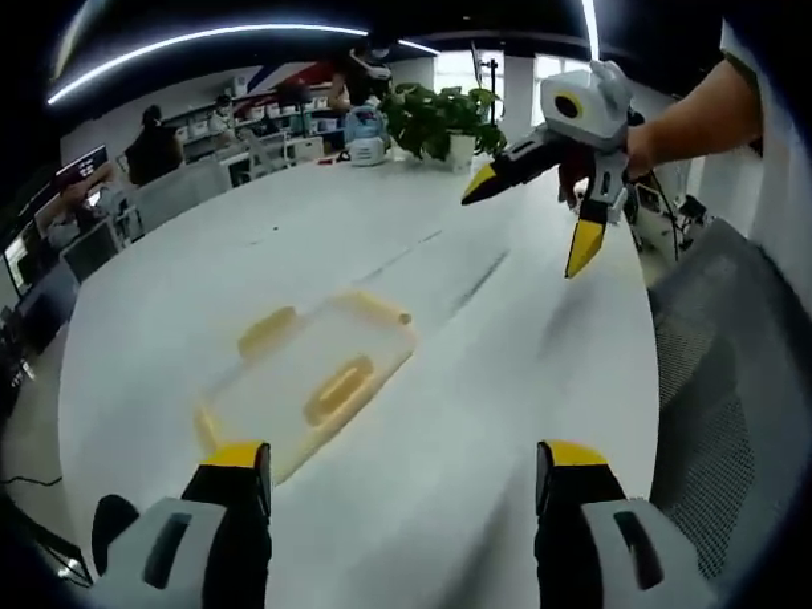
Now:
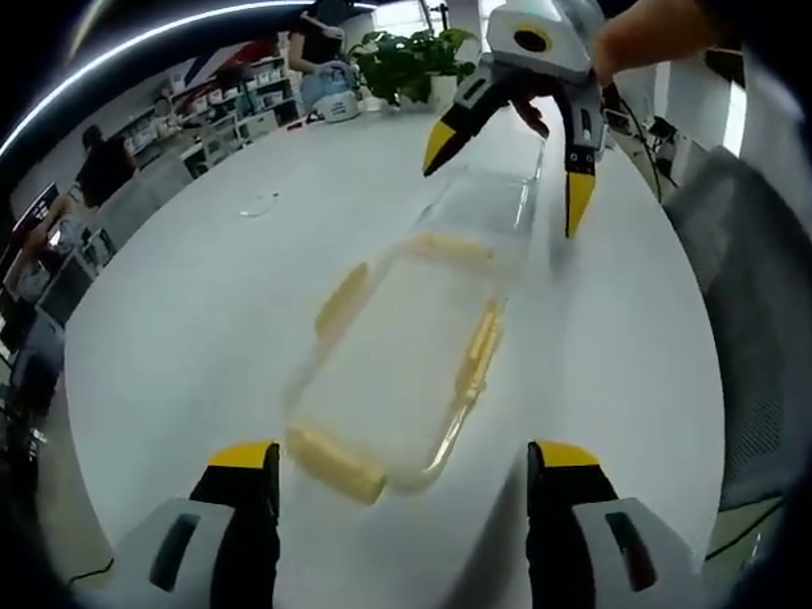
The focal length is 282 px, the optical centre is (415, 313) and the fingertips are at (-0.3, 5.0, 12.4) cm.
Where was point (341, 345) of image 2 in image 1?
[259, 367]
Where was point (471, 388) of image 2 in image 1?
[329, 421]
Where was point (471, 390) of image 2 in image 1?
[329, 424]
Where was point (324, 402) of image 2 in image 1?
[229, 407]
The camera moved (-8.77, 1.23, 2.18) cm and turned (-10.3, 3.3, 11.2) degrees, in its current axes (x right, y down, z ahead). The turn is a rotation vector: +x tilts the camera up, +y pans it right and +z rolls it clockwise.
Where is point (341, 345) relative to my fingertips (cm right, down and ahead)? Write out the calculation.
Match in image 1: (259, 367)
Lens distortion: too large to triangulate
Depth by eye ≈ 19.1 cm
Right of the camera = (x - centre x) × depth / focal length = (341 - 415) × 19.1 / 282 = -5.0 cm
Down from the camera = (y - centre y) × depth / focal length = (345 - 313) × 19.1 / 282 = 2.2 cm
Offset = (right, down, depth) - fingertips = (-5.0, 2.2, 19.1) - (-0.3, 5.0, 12.4) = (-4.7, -2.8, 6.7) cm
Would the fingertips close on that exact spot? no
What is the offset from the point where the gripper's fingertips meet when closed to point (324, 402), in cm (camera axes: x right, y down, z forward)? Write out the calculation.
Match in image 1: (229, 407)
Lens distortion: too large to triangulate
Depth by eye ≈ 16.5 cm
Right of the camera ≈ -5.7 cm
Down from the camera ≈ 5.6 cm
Offset = (right, down, depth) - fingertips = (-5.7, 5.6, 16.5) - (-0.3, 5.0, 12.4) = (-5.4, 0.6, 4.1) cm
Would the fingertips close on that exact spot? no
